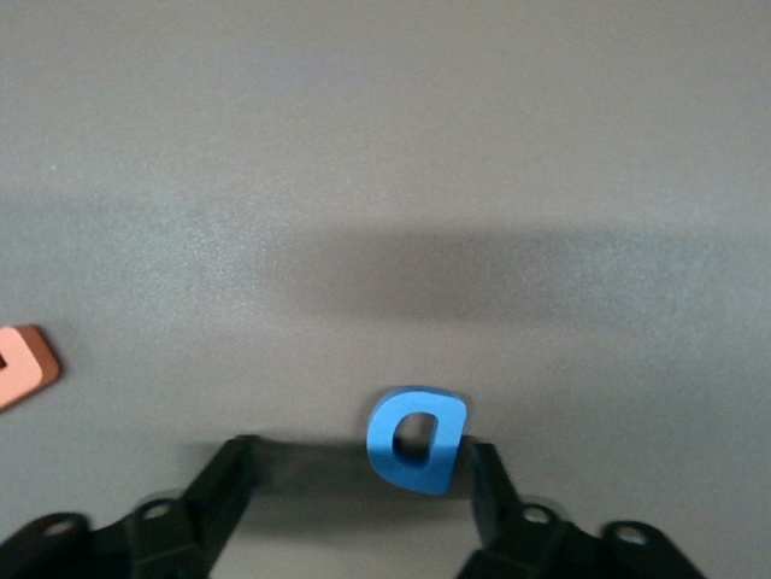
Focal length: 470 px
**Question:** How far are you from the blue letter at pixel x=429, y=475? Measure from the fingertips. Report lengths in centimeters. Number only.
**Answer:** 3.0

